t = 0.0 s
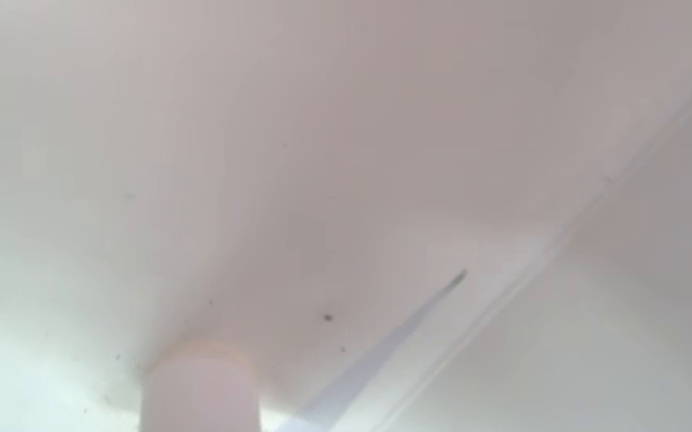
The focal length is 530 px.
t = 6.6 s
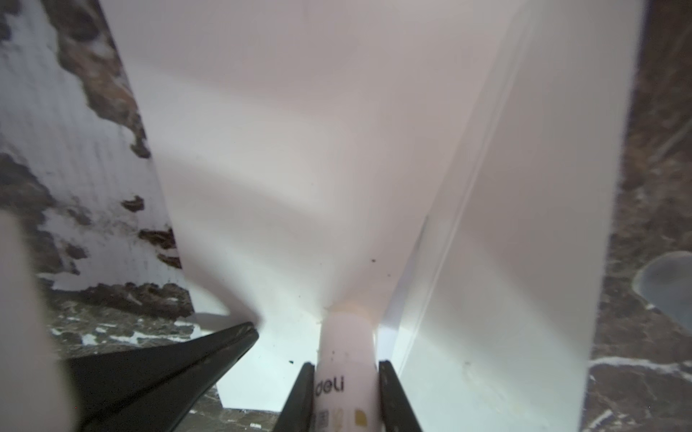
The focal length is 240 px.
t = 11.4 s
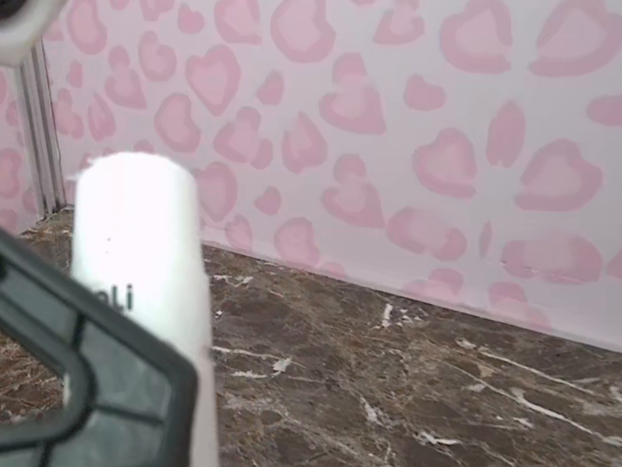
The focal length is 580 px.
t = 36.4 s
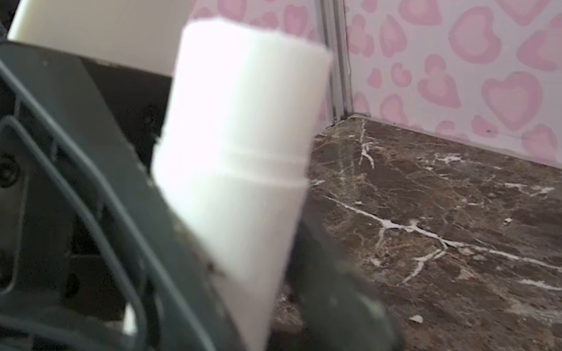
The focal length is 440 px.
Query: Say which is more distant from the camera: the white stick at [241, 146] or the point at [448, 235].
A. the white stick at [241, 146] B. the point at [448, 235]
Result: B.
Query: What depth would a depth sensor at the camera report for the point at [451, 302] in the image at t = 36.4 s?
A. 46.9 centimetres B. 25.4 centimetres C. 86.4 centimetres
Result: A.
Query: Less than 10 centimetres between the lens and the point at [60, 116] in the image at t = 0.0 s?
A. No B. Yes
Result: B.
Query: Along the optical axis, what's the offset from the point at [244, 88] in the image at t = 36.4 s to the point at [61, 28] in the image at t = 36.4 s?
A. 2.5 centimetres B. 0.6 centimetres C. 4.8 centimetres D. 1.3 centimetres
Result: C.
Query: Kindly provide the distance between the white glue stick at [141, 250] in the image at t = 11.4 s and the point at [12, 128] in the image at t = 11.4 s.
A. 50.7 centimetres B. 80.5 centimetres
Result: B.
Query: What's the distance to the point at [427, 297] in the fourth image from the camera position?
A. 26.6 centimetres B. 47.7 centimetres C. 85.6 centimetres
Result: B.
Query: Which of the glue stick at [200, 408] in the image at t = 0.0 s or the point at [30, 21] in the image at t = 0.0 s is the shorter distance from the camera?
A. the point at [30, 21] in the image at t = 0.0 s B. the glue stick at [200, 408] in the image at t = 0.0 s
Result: A.
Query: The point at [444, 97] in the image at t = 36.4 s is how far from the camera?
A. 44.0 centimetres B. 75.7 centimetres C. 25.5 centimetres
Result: B.
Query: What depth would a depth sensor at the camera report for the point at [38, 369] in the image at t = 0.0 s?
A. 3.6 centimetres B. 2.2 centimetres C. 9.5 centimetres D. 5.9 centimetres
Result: C.
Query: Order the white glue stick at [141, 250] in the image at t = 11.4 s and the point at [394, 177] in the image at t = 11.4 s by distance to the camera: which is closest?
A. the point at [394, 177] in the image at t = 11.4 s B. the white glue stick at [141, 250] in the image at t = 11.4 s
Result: B.
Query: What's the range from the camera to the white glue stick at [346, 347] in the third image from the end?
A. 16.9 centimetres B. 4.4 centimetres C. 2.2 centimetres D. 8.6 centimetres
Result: D.
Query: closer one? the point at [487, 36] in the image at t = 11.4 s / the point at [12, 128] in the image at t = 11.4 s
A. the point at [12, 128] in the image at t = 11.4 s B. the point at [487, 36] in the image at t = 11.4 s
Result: B.
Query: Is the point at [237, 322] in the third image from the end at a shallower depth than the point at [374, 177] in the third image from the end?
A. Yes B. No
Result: B.
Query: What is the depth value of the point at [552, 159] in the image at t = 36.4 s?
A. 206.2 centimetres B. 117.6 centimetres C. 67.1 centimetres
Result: C.
